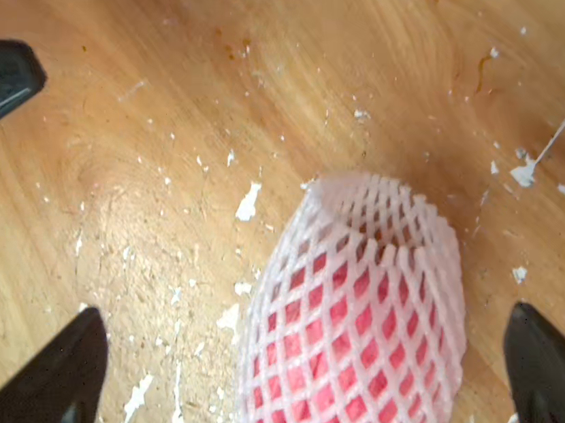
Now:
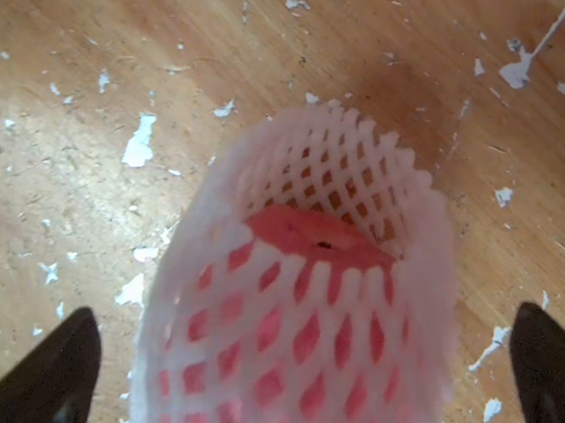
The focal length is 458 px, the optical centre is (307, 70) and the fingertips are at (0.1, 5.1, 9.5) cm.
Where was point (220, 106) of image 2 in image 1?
[305, 181]
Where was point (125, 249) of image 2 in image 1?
[228, 282]
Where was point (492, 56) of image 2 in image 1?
[504, 160]
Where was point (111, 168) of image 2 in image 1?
[227, 219]
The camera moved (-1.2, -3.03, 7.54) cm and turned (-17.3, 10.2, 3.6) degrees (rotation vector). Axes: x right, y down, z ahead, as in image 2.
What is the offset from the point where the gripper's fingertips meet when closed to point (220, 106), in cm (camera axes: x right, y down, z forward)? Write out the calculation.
Match in image 1: (305, 181)
Lens distortion: small, but non-square pixels can throw off triangulation
Depth by eye: about 16.8 cm
Right of the camera = (x - centre x) * depth / focal length = (220 - 307) * 16.8 / 458 = -3.2 cm
Down from the camera = (y - centre y) * depth / focal length = (106 - 70) * 16.8 / 458 = 1.3 cm
Offset = (right, down, depth) - fingertips = (-3.2, 1.3, 16.8) - (0.1, 5.1, 9.5) = (-3.3, -3.8, 7.3) cm
Would the fingertips close on that exact spot? no
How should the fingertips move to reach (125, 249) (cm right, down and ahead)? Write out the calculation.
Match in image 1: (228, 282)
Lens distortion: small
With the camera's turn undone = (228, 282) rotated by (17.3, -10.2, -3.6) degrees = (160, 142)
Parallax in y = 142 - 249 = -107 px
Pixels from centre = 142 - 70 = 72 px
Depth = (focal length * move down - pixels from centre * move ahead) / parallax = (458 * (-3.03) - 72 * 7.54) / (-107) = (-1387.74 - 542.88) / (-107) = -1930.62 / (-107) = 18.0 cm
Right of the camera: about -7.2 cm
Down from the camera: about 6.6 cm
Offset = (right, down, depth) - fingertips = (-7.2, 6.6, 18.0) - (0.1, 5.1, 9.5) = (-7.3, 1.5, 8.5) cm
Would the fingertips close on that exact spot? no
